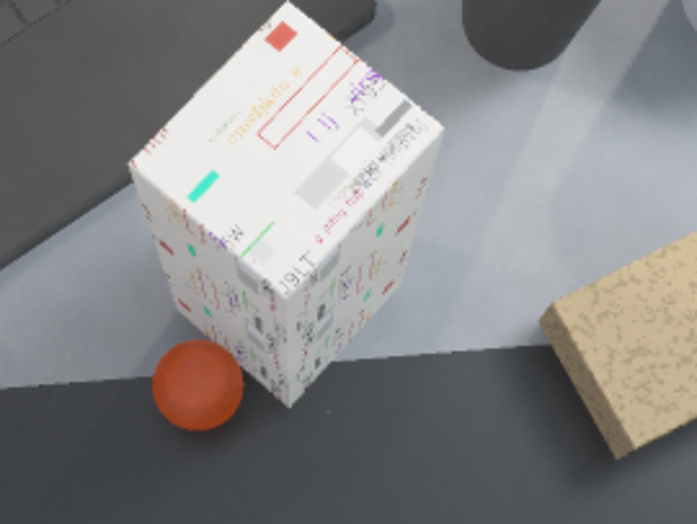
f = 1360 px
camera range to the box at (287,200) (cm):
43.6
est. distance the spot at pixel (60,197) to the spot at pixel (6,83) (cm):
6.3
distance camera to the spot at pixel (60,197) (cm):
62.2
lens-to-spot at pixel (602,416) distance (cm):
59.9
the spot at pixel (1,243) depth estimate (cm):
61.4
viewer distance to the spot at pixel (6,83) (cm):
63.7
the spot at pixel (491,34) depth (cm):
62.9
